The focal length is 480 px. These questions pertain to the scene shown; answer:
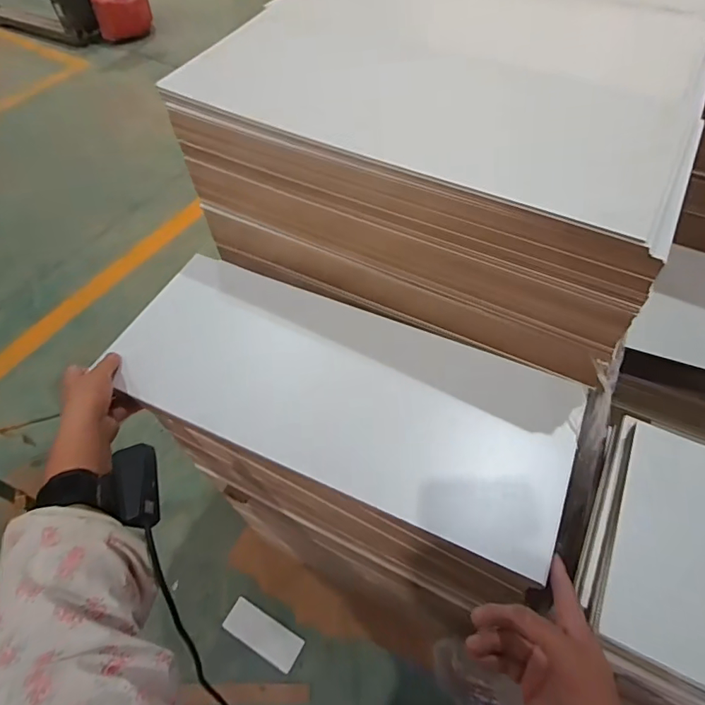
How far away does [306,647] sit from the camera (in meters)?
1.23

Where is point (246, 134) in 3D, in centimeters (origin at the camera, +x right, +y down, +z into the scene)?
(-11.1, -22.8, 49.9)

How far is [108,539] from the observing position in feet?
1.22

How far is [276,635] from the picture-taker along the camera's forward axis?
4.068 feet

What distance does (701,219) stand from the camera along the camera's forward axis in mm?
885

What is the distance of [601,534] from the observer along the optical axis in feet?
1.53

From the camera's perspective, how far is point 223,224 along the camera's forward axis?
65.4 centimetres

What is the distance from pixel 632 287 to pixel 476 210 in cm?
15.2

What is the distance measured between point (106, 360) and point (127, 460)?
6.81 inches

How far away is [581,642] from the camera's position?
1.179 ft

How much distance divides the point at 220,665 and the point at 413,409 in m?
1.03

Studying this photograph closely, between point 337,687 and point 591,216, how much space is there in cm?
125.8

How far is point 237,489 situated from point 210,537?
2.165ft

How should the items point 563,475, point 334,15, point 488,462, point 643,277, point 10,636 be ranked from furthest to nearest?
point 334,15
point 488,462
point 563,475
point 643,277
point 10,636

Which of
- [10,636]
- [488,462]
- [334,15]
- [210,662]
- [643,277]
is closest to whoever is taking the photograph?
[10,636]

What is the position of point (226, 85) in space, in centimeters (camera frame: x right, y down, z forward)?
(-15.2, -32.2, 57.3)

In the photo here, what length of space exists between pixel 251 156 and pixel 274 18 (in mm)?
259

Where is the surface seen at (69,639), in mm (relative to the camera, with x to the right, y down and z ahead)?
(-184, 186, 309)

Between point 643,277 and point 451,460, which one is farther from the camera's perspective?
point 451,460

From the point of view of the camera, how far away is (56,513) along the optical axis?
14.67 inches

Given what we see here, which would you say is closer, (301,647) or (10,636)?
(10,636)

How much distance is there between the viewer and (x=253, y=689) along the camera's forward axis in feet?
3.81
